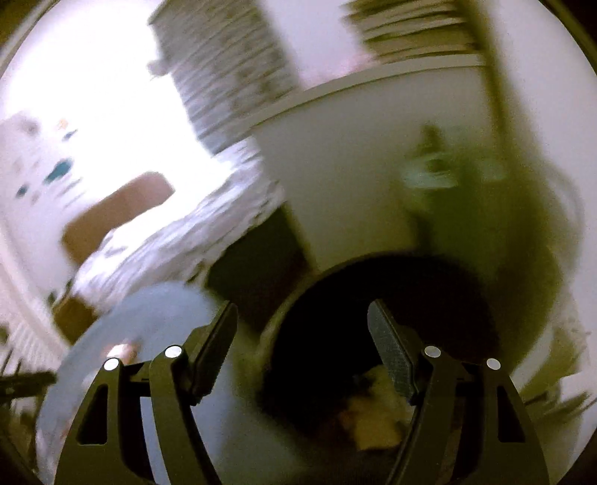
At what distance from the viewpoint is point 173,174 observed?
2514mm

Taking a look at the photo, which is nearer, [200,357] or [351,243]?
[200,357]

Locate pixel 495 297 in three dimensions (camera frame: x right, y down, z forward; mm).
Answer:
(219, 55, 186)

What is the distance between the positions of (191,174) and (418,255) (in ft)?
8.801

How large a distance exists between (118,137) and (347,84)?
9.872 ft

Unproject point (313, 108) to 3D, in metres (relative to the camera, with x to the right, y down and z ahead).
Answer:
(0.030, -0.310, 0.442)

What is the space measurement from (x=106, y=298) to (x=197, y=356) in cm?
137.7

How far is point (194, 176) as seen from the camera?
2379 mm

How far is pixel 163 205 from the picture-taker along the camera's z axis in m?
2.138

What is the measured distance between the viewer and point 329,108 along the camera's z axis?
16.92 inches

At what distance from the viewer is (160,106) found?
191.6 cm

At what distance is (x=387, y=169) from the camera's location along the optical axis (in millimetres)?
467

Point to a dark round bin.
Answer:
(370,296)

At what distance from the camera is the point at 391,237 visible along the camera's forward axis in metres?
0.571

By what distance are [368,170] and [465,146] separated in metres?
0.233

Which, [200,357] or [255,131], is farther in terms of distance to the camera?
[255,131]

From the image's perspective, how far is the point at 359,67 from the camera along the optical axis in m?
1.116

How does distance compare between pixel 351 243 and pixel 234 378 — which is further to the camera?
pixel 351 243
